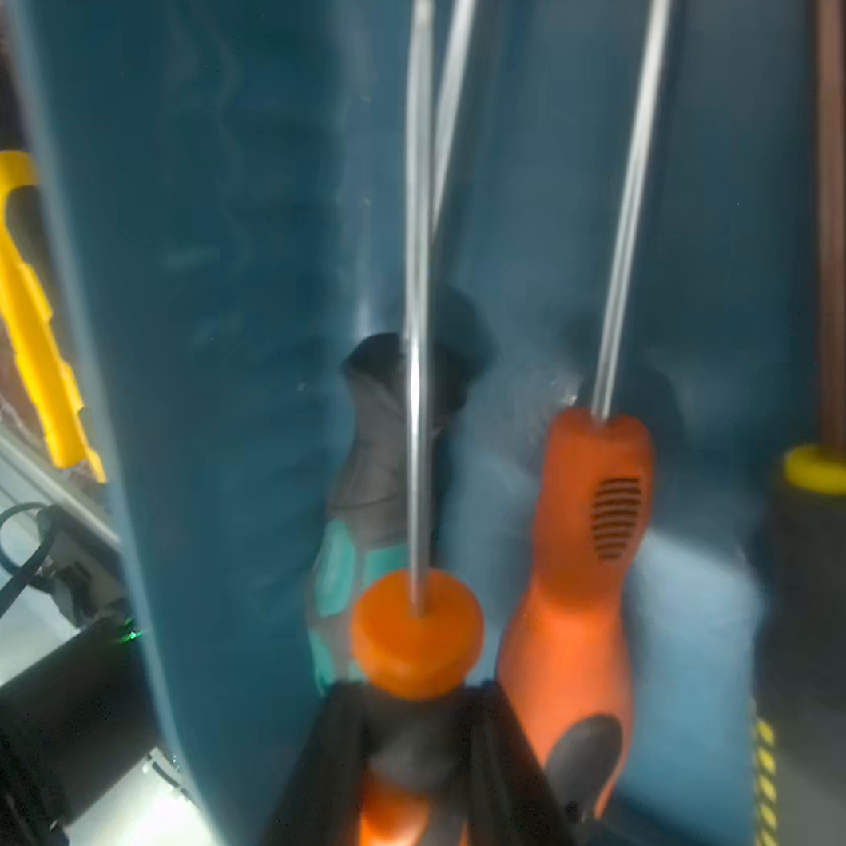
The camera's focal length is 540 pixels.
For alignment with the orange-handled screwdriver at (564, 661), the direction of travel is right.
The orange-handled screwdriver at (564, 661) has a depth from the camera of 11 centimetres.
